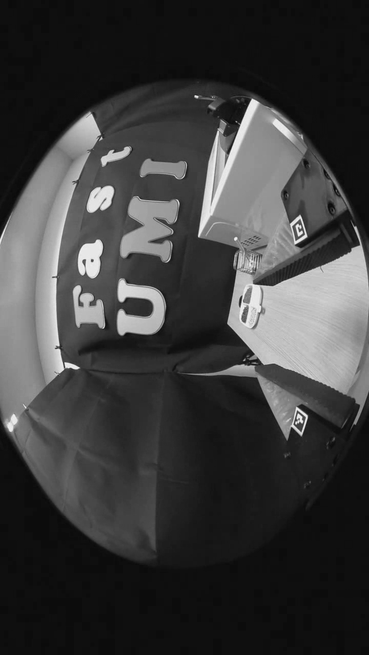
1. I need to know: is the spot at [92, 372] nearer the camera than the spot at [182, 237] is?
no
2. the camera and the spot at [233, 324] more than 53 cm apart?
yes
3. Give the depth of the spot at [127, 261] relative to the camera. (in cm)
79 cm
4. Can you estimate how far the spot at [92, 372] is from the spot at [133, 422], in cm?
62 cm
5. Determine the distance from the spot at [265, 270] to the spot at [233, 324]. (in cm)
69 cm
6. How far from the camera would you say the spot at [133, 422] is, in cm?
63 cm
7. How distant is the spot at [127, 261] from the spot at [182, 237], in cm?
36 cm
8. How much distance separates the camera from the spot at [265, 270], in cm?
12 cm
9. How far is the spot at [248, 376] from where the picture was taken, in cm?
107 cm
